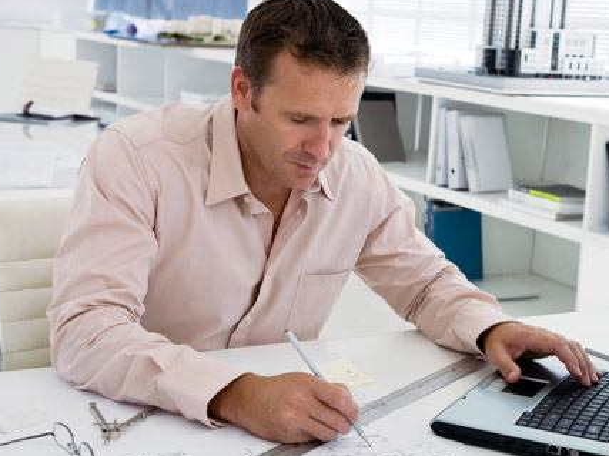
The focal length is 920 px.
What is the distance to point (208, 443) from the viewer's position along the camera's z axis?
110 cm

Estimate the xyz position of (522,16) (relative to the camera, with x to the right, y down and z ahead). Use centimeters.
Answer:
(65, -63, 268)

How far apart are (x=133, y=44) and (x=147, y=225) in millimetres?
3678

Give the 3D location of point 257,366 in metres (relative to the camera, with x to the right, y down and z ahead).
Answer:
(-0.07, 0.21, 1.36)

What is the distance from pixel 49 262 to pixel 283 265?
17.4 inches

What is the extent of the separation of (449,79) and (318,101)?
1.52m

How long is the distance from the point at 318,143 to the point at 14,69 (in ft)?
22.5

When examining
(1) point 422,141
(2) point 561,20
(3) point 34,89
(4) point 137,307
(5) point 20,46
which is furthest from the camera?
(5) point 20,46

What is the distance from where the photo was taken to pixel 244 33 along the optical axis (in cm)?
145

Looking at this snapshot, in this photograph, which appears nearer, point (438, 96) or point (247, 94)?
point (247, 94)

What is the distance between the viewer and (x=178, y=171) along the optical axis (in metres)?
1.46

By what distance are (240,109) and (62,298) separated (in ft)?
1.37

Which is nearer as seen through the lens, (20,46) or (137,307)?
(137,307)

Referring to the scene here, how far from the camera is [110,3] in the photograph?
7590 millimetres

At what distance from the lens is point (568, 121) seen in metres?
2.89

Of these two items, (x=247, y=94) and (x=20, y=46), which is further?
(x=20, y=46)

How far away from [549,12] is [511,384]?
170 cm

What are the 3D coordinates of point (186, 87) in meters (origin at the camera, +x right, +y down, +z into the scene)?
(-0.60, -0.72, 4.69)

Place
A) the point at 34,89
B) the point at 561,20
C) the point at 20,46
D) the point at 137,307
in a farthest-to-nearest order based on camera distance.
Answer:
the point at 20,46 > the point at 34,89 > the point at 561,20 > the point at 137,307

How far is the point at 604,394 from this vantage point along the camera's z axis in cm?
128

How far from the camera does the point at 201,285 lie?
4.97 feet

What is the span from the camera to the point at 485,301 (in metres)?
1.58

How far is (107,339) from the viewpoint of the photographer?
1246 mm
